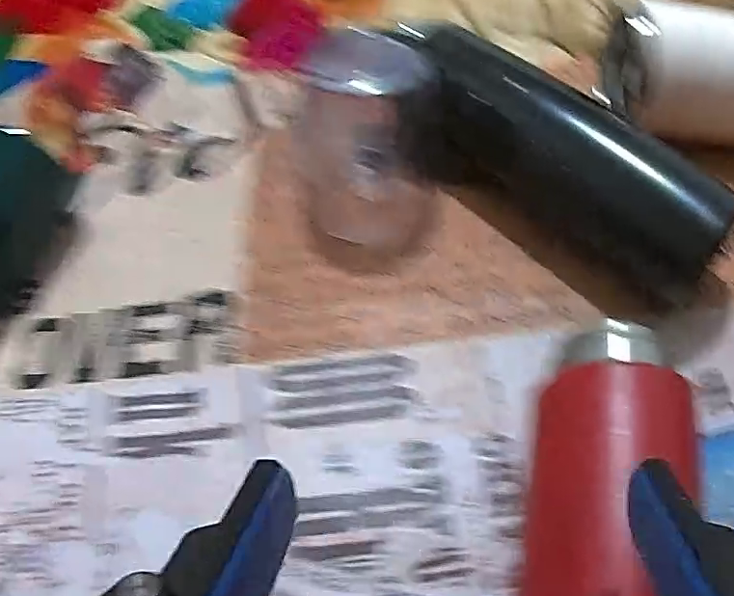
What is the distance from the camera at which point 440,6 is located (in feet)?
2.042

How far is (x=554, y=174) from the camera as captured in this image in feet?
0.815

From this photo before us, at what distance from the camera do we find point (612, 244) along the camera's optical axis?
0.776ft

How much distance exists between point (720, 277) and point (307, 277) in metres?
0.205

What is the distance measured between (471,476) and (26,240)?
24.9 centimetres

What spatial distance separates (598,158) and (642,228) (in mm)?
37

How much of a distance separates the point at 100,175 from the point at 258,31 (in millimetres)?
356

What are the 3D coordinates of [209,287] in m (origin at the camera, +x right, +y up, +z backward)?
(-0.076, 0.005, -0.279)

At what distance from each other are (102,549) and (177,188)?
0.200 metres

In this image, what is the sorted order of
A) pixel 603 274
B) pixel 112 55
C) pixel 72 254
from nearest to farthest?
pixel 603 274, pixel 72 254, pixel 112 55

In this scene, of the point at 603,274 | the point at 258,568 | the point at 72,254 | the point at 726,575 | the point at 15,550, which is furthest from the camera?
the point at 72,254

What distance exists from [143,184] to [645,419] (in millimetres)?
296

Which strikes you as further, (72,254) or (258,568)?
(72,254)

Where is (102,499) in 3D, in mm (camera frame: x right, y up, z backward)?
(-112, -80, -218)

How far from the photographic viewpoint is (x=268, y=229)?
298mm

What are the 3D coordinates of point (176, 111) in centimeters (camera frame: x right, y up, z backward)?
(-16.9, 15.9, -47.8)

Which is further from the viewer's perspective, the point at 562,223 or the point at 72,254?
the point at 72,254

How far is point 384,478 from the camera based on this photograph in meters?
0.216

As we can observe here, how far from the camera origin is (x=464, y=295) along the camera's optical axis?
0.264 m

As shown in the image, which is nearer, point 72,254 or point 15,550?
point 15,550

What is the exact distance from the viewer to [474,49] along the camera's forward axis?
11.12 inches

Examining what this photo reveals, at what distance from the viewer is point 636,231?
225mm

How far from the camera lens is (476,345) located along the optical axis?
9.76 inches
